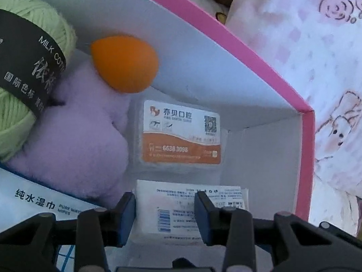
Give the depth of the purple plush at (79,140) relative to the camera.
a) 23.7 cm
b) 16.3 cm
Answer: b
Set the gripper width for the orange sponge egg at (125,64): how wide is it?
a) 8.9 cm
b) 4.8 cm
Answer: b
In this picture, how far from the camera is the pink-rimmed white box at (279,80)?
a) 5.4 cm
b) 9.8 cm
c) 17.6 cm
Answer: c
